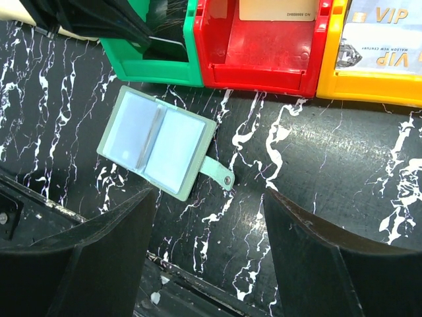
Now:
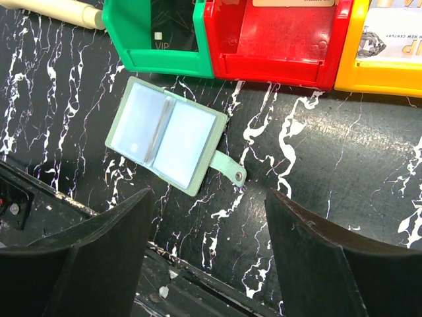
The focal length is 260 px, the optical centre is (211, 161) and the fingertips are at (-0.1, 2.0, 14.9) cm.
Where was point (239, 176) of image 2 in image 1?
[228, 180]
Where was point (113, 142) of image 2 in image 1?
[104, 149]
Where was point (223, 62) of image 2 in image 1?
[212, 71]
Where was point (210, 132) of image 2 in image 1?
[199, 138]
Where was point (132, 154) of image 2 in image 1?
[124, 161]
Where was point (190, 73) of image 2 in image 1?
[180, 82]
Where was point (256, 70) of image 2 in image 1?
[244, 80]
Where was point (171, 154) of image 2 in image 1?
[162, 160]
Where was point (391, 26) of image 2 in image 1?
[366, 39]
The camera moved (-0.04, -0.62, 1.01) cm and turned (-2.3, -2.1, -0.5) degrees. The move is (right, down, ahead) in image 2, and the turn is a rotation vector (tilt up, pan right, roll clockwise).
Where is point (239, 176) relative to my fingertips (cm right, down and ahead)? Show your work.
In image 1: (228, 180)
Lens distortion: small
Without the rotation = (228, 180) rotated by (2.3, 2.1, 0.5) degrees = (237, 170)
Parallax in y = 170 - 176 = -6 px, too small to triangulate
Depth by eye ≈ 27.9 cm
Right of the camera = (x - centre x) × depth / focal length = (239 - 211) × 27.9 / 260 = 3.0 cm
Down from the camera = (y - centre y) × depth / focal length = (176 - 161) × 27.9 / 260 = 1.6 cm
From the fingertips = (right, down, depth) - fingertips = (3.0, 1.6, 27.9) - (-0.1, 2.0, 14.9) = (3.1, -0.4, 13.0) cm
Would closing now pinch that exact spot? no
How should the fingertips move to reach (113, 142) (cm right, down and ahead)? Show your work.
In image 1: (104, 149)
Lens distortion: small
Without the rotation = (104, 149) rotated by (2.3, 2.1, 0.5) degrees = (115, 138)
Parallax in y = 138 - 142 = -4 px, too small to triangulate
Depth by eye ≈ 35.5 cm
Right of the camera = (x - centre x) × depth / focal length = (113 - 211) × 35.5 / 260 = -13.4 cm
Down from the camera = (y - centre y) × depth / focal length = (142 - 161) × 35.5 / 260 = -2.6 cm
From the fingertips = (right, down, depth) - fingertips = (-13.4, -2.6, 35.5) - (-0.1, 2.0, 14.9) = (-13.3, -4.6, 20.6) cm
Would closing now pinch that exact spot? no
